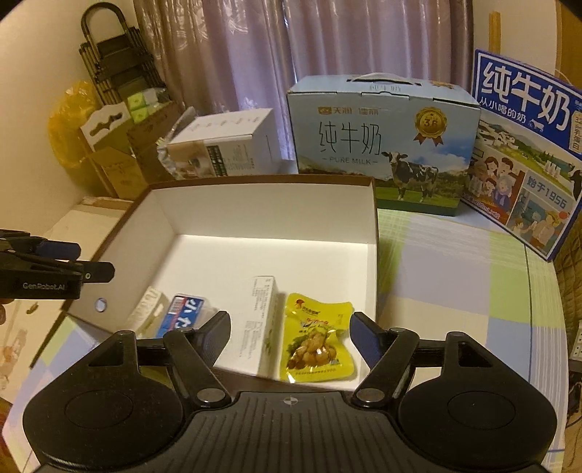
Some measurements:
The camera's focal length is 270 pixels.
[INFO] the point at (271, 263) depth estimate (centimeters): 39.8
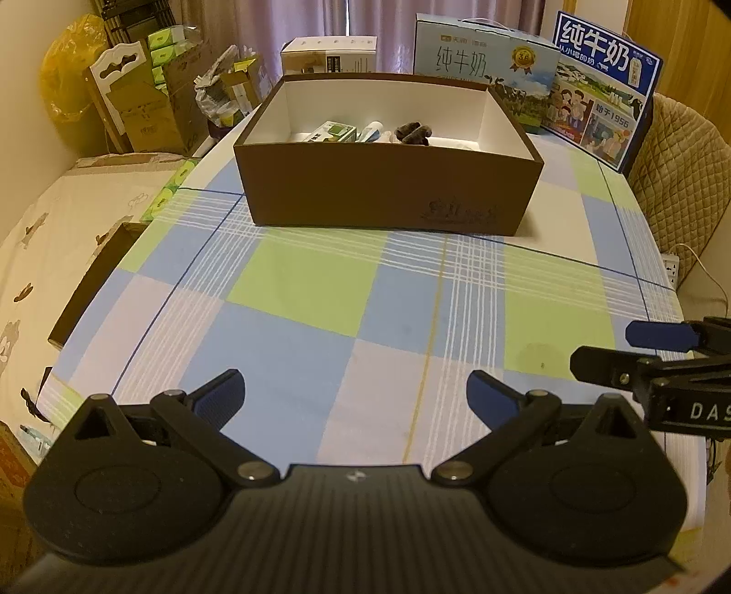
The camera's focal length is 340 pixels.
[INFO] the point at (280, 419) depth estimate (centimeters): 27.5
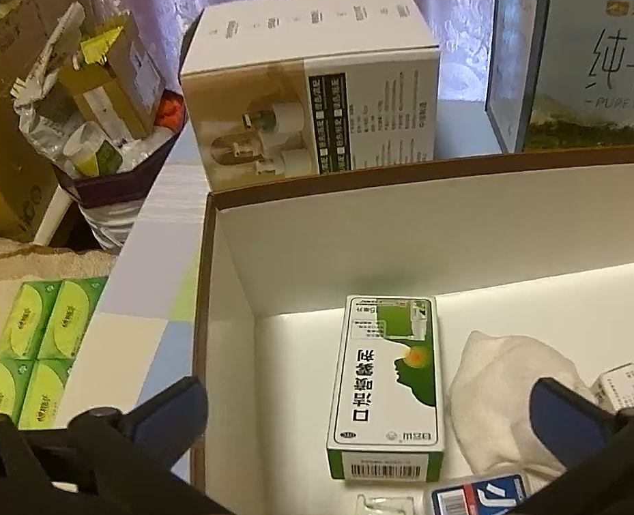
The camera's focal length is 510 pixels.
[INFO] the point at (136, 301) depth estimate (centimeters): 37.6
